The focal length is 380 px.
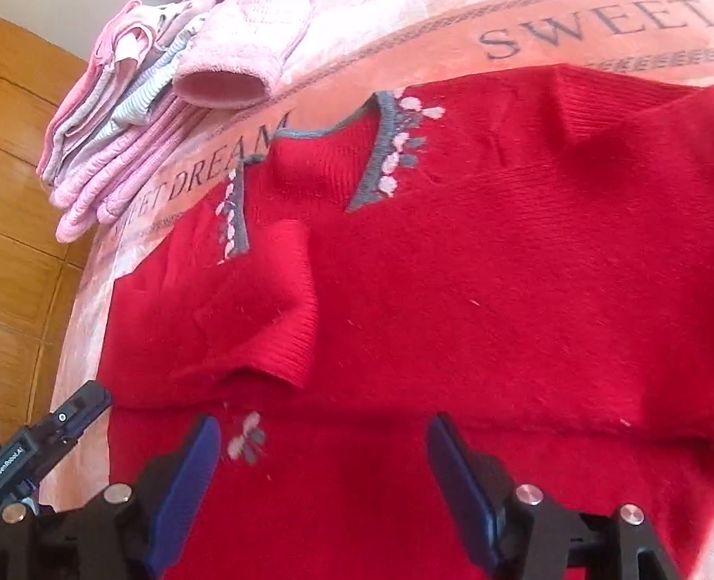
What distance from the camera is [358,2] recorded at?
348 millimetres

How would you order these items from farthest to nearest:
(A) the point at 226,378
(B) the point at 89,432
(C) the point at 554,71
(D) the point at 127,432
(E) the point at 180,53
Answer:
(E) the point at 180,53 → (B) the point at 89,432 → (D) the point at 127,432 → (A) the point at 226,378 → (C) the point at 554,71

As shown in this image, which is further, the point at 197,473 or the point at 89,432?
the point at 89,432

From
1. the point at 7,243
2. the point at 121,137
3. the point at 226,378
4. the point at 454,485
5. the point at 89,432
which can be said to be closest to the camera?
the point at 454,485

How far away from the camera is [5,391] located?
104.9 centimetres

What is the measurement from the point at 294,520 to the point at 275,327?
9.9 cm

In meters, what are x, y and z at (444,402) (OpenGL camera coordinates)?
(0.034, -0.042, -0.138)

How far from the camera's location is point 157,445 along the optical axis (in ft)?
0.794

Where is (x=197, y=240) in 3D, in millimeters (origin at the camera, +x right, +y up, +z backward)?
(-143, 47, -321)

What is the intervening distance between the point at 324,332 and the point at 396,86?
0.592 ft

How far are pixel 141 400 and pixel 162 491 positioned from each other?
24.0 cm

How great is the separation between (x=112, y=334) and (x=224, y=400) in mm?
201

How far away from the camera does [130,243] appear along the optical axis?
44.2 cm

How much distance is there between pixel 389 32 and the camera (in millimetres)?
279

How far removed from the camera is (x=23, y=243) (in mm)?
1221

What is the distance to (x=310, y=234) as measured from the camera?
21.1cm

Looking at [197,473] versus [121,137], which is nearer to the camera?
[197,473]

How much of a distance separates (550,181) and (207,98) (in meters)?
0.376

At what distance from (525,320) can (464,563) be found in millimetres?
94

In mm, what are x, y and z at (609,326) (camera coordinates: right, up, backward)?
(91, -11, -115)

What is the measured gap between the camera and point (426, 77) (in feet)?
0.746

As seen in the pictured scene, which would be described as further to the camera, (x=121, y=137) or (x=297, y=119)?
(x=121, y=137)

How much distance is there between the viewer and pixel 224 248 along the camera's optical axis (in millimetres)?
288
